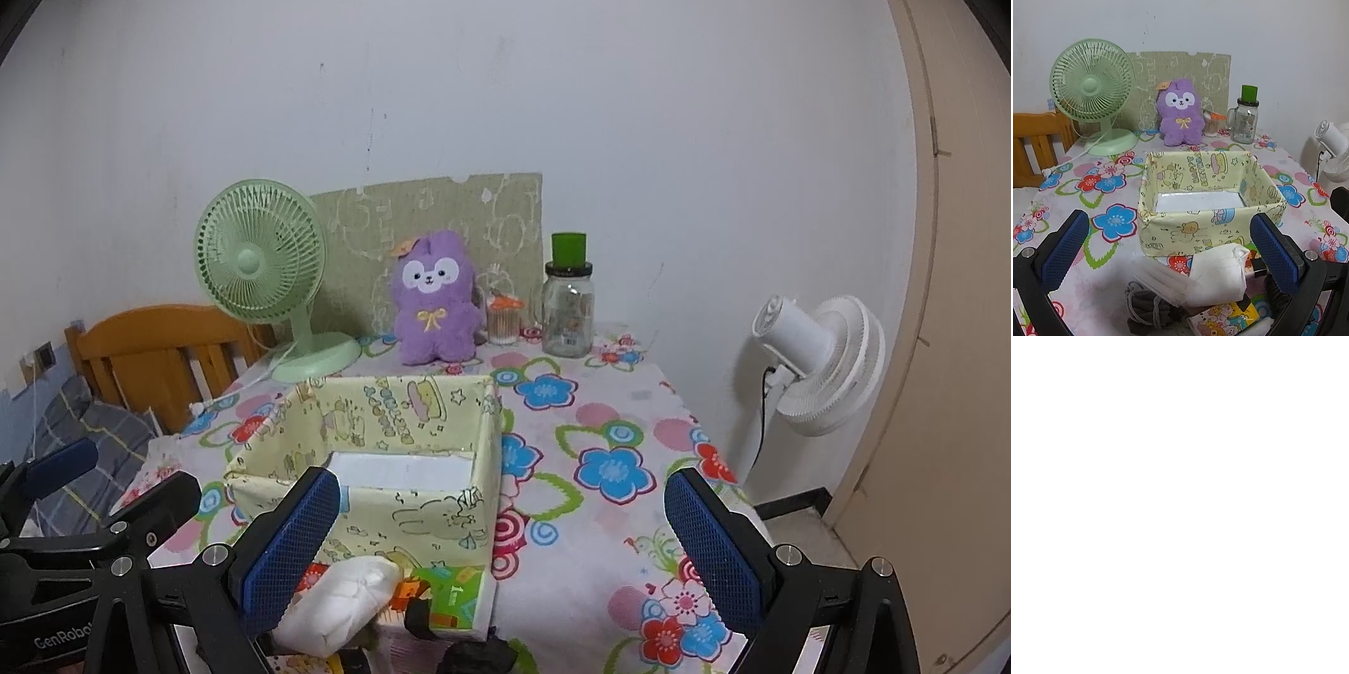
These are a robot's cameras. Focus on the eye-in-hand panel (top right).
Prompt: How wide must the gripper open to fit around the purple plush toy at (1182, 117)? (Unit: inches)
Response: I'd estimate 5.3 in.

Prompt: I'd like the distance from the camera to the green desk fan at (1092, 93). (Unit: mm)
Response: It's about 412 mm away.

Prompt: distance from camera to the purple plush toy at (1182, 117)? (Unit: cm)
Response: It's 56.4 cm away.

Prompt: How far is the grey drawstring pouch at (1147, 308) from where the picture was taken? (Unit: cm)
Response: Roughly 16.8 cm.

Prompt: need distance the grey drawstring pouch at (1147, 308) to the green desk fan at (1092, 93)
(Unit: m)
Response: Around 0.429 m.

